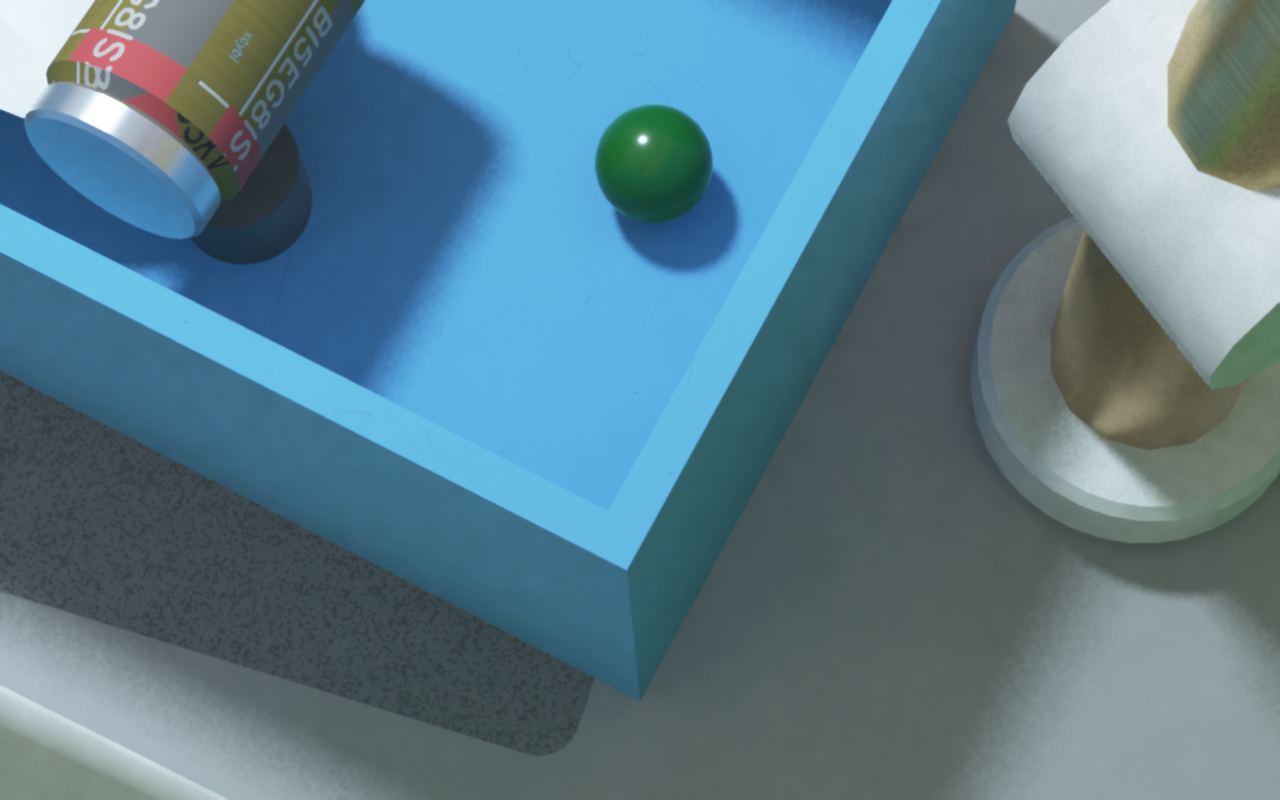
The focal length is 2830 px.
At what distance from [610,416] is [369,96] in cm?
15.6

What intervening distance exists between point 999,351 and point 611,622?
18.4 centimetres

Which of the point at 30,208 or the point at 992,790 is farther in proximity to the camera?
the point at 30,208

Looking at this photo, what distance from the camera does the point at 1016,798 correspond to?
96.9 cm

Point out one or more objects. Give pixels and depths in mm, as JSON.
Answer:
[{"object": "ball", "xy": [653, 163], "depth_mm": 1002}]

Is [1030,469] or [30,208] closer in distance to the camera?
[1030,469]

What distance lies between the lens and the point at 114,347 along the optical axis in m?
0.899

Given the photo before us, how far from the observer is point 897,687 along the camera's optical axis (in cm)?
98.3

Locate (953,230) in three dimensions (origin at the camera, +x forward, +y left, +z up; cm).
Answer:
(103.8, -11.5, 6.2)

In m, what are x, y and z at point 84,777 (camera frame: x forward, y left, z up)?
(0.603, 0.118, -0.080)

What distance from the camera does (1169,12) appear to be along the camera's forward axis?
79.6 cm

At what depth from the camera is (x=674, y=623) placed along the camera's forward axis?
0.973m

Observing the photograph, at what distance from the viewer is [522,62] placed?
3.481 ft

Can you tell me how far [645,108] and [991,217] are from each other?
135mm

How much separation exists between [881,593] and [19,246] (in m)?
0.325

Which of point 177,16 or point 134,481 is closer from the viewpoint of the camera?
point 177,16

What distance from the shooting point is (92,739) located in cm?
62.2

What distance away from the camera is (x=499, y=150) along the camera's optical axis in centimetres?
104.9
